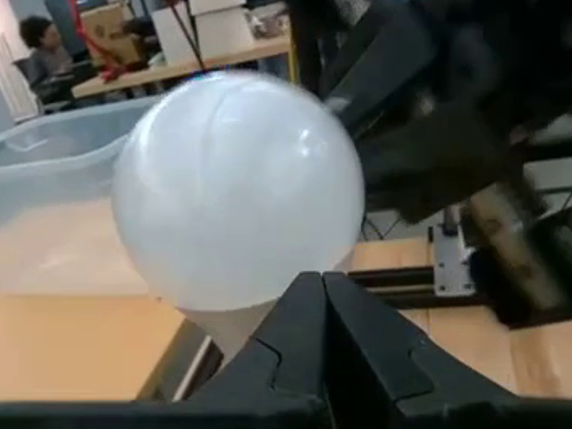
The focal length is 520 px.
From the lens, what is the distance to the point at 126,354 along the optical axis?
0.751 metres

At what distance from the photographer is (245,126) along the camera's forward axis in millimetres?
123

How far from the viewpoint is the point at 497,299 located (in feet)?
0.736

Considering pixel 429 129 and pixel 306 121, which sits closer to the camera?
pixel 306 121

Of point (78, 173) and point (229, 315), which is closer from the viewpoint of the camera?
point (229, 315)

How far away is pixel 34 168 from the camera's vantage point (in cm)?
79.1

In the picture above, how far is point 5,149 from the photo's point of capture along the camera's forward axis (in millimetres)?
1020

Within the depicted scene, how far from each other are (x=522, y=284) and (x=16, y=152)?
1.045m

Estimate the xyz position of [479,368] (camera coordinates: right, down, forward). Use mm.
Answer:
(219, 174, 594)

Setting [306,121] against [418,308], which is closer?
[306,121]

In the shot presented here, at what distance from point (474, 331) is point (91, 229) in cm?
59.7

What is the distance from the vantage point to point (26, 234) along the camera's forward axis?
0.878m

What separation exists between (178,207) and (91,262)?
2.721 ft

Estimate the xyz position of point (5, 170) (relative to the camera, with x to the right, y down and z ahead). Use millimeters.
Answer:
(-436, -69, 802)

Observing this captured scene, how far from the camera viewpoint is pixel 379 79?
198 millimetres

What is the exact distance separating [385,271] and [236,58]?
1.779m

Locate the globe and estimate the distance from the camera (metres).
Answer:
(239, 194), 0.117 metres

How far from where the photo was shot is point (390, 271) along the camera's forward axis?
78.9cm
